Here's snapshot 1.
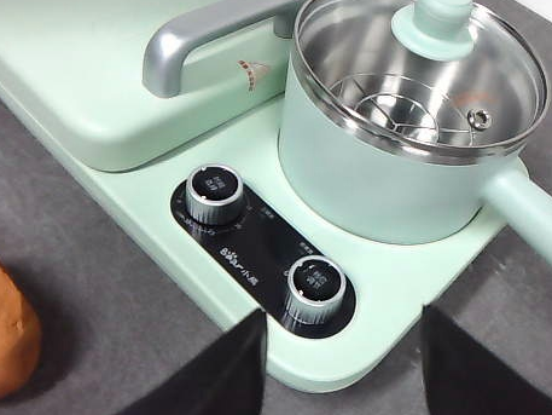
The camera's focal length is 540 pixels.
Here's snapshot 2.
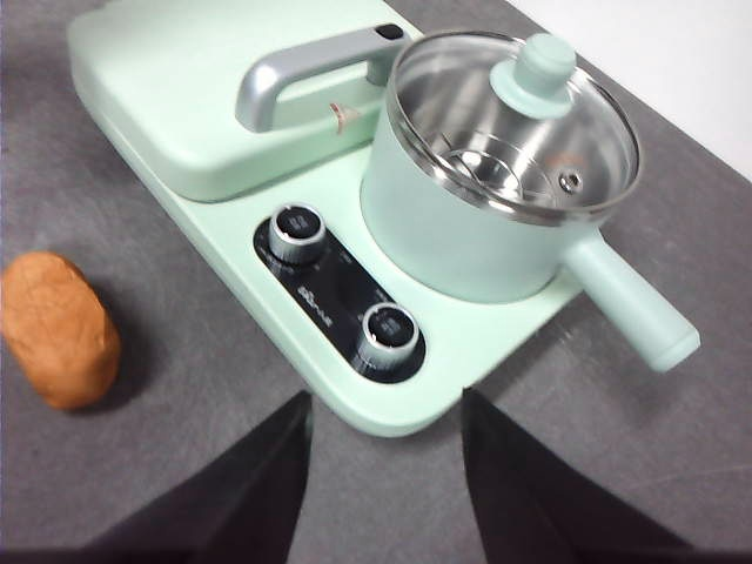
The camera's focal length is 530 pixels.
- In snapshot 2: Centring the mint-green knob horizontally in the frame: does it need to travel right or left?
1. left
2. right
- 1
